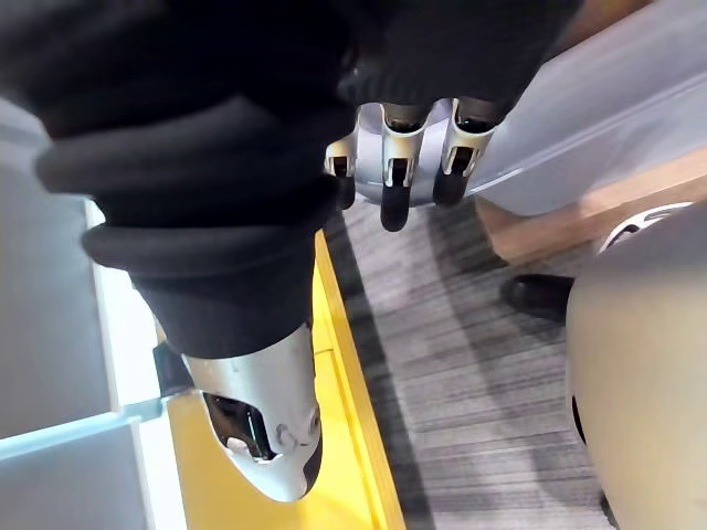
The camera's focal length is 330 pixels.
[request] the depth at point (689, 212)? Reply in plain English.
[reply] 0.125 m.
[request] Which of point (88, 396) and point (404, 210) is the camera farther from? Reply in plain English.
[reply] Looks like point (88, 396).
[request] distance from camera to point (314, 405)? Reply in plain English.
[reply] 0.081 m, roughly.
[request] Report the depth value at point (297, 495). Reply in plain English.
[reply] Approximately 0.083 m.
